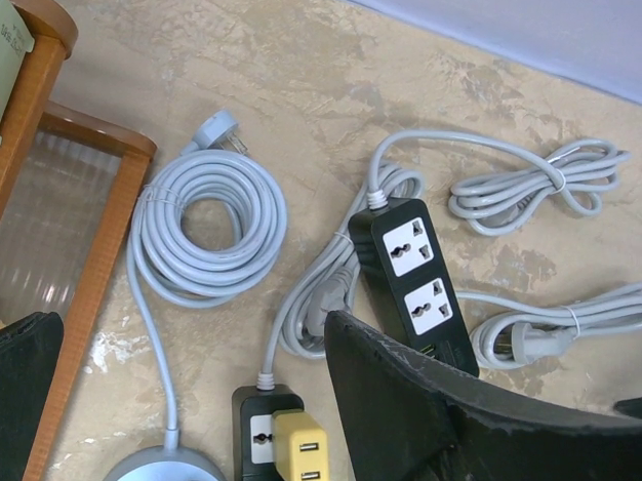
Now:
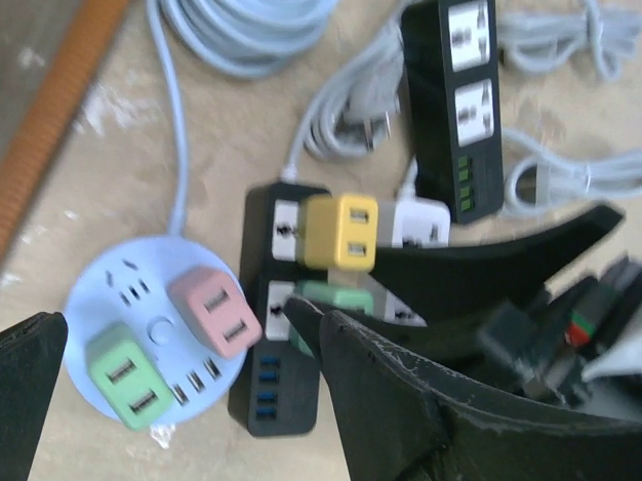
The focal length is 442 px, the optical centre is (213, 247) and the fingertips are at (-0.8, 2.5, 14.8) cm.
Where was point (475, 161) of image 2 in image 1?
[438, 345]
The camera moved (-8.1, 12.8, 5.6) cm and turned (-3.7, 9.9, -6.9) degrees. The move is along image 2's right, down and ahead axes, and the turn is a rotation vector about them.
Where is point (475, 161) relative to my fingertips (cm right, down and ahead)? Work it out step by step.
Same point in image 1: (438, 345)
Lens distortion: small
Corrected for the turn = (438, 345) rotated by (3.7, -9.9, 6.9) degrees = (336, 330)
Parallax in y = 330 - 161 = 169 px
Pixels from centre = 330 - 247 = 83 px
Depth = (focal length · move down - pixels from centre · move ahead) / parallax = (442 · 12.8 - 83 · 5.6) / 169 = (5657.6 - 464.8) / 169 = 5192.8 / 169 = 30.7 cm
Right of the camera = (x - centre x) · depth / focal length = (475 - 213) · 30.7 / 442 = 18.2 cm
Down from the camera = (y - centre y) · depth / focal length = (161 - 247) · 30.7 / 442 = -6.0 cm
From the fingertips = (right, down, depth) - fingertips = (18.2, -6.0, 30.7) - (-0.8, 2.5, 14.8) = (19.0, -8.5, 15.9) cm
Between the fingers? no
